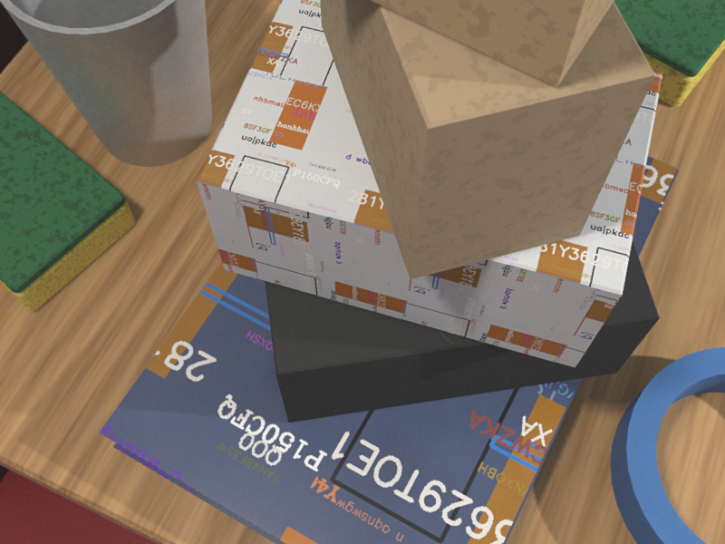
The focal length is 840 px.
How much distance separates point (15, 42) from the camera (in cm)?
71.3

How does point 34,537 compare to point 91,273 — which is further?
point 34,537

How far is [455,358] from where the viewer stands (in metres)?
0.297

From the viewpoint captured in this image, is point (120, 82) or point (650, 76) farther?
point (120, 82)

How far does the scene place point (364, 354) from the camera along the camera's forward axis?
0.286 meters

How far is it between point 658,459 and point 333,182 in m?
0.197

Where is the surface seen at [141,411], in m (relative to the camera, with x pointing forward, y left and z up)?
(0.336, 0.088, -0.056)

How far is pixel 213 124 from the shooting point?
0.427 metres

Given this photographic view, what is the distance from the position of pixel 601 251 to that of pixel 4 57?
0.623 meters

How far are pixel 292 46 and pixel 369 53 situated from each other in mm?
69

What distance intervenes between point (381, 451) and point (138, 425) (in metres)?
0.097

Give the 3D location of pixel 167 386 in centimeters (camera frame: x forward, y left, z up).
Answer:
(34.1, 7.9, -4.7)

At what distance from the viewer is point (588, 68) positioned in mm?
177

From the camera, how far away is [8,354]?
371mm

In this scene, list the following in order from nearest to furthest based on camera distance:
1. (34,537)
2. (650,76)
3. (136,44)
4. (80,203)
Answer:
(650,76)
(136,44)
(80,203)
(34,537)

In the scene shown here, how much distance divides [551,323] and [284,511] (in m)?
0.130

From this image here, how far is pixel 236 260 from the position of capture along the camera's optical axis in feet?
0.951

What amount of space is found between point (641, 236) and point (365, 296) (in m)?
0.153

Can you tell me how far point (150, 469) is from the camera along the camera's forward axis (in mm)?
347

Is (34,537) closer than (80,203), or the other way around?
(80,203)

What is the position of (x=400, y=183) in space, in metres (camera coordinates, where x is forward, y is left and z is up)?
(0.213, -0.010, 0.022)

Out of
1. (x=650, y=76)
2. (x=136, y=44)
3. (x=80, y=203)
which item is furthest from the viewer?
(x=80, y=203)

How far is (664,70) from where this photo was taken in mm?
417
